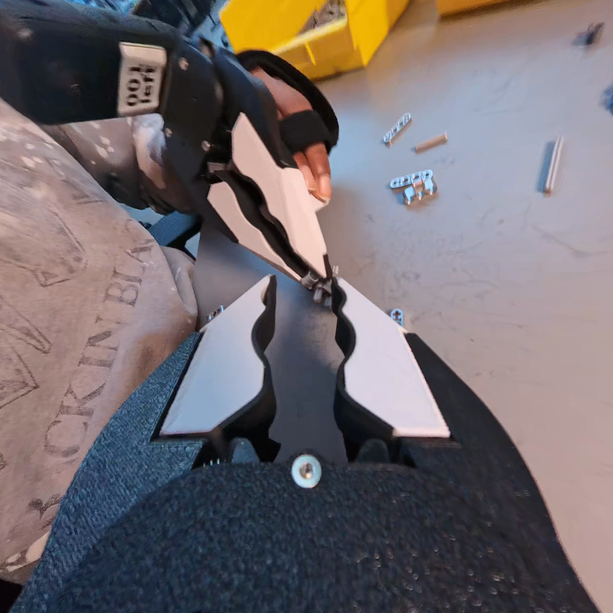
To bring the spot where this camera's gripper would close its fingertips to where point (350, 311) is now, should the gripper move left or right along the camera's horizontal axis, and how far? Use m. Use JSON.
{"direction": "right", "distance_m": 0.018}

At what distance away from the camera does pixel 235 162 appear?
0.158 metres

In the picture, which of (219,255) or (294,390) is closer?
(294,390)

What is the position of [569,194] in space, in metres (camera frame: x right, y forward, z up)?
(0.152, 0.149, 0.065)

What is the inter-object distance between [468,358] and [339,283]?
0.274 ft

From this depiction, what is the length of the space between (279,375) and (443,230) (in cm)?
15.7

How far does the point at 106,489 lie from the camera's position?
2.06 inches

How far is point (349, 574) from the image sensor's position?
0.040 meters

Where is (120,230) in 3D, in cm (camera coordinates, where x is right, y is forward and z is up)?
(-18.2, 25.1, 7.4)

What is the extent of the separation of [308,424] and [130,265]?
0.723 ft

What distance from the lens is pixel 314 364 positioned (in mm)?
184

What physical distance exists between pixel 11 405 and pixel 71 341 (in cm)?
5.0

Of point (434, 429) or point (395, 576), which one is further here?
point (434, 429)

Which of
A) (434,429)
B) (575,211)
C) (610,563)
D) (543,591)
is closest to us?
(543,591)

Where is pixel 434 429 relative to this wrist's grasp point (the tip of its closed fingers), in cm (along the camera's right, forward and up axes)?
(3.2, -8.9, -4.5)

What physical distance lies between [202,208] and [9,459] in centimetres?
20.4

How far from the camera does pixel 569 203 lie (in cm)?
14.7

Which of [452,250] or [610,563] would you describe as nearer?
[610,563]

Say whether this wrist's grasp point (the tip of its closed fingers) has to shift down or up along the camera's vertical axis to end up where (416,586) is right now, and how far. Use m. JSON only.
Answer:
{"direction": "down", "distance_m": 0.056}

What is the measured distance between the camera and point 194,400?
7.0 cm

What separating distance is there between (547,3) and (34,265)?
1.495ft

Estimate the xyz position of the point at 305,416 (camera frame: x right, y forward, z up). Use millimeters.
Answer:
(-1, 171, -73)

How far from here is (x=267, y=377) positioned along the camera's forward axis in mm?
78

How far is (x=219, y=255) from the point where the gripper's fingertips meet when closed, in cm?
18.6

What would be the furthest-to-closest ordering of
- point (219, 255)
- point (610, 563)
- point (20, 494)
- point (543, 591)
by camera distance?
point (219, 255), point (20, 494), point (610, 563), point (543, 591)

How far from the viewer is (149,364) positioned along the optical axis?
22.4cm

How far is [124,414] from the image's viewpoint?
6.7 cm
